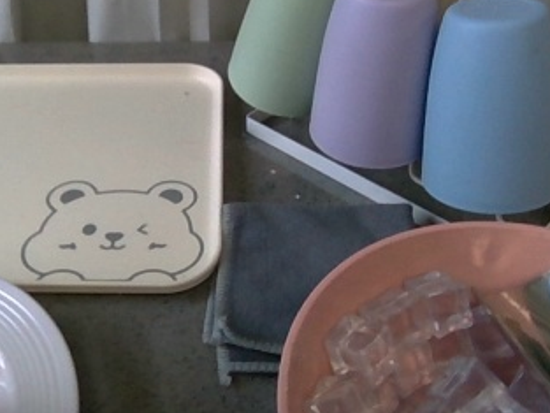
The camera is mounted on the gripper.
Using depth, how far is the spot at pixel <398, 287> from the spot at pixel <67, 255>? In cm, please. Format: JSON

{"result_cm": 21.8}

How far away does the spot at pixel <398, 287> sit from the point where this was shot? In cm, please. Format: JSON

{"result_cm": 32.9}

How much is the distance from the spot at pixel <355, 303> to the spot at pixel <190, 210>? In cm, please. Format: JSON

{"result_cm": 19.0}

is the spot at pixel <471, 176> closer than 17cm to the camera
Format: JSON

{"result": false}

Say which is nearer to the lens: the spot at pixel <376, 343> or the spot at pixel <67, 255>. Format: JSON

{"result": "spot at pixel <376, 343>"}

camera to the spot at pixel <190, 210> distance pls
In cm, please. Format: JSON

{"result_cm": 47.9}

distance the spot at pixel <526, 273> and the spot at pixel <376, 343>
In cm, please. Format: JSON

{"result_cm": 8.1}

